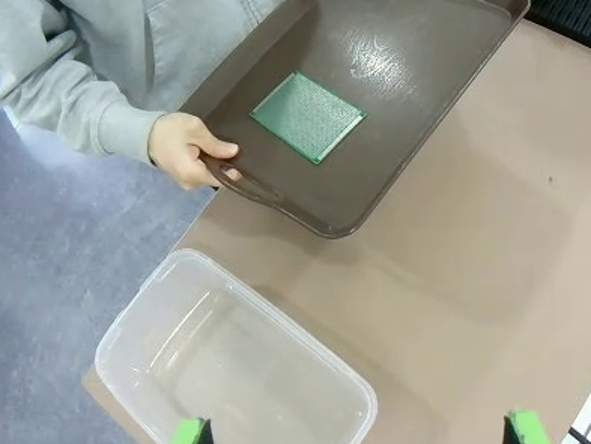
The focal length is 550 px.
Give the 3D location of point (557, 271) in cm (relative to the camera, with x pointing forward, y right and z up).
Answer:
(65.2, 34.2, -6.2)

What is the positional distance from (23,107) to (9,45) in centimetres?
9.0

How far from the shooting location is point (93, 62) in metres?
0.72

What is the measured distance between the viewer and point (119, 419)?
28.68 inches

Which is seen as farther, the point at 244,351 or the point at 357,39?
the point at 244,351

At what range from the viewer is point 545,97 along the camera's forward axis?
75.3cm

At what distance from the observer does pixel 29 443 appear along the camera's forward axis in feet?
5.39

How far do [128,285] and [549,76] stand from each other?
1475mm

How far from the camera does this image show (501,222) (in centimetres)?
69.6

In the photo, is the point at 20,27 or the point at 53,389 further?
the point at 53,389

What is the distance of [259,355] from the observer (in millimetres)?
704

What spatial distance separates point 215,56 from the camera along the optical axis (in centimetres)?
75.6

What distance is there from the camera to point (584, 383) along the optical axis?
589 mm

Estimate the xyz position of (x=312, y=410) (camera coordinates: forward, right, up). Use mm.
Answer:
(660, 18, -238)

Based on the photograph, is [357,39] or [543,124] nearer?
[357,39]

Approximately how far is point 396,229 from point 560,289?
236 millimetres

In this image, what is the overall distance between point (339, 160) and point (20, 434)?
1.70 metres

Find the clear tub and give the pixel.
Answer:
[239,396]
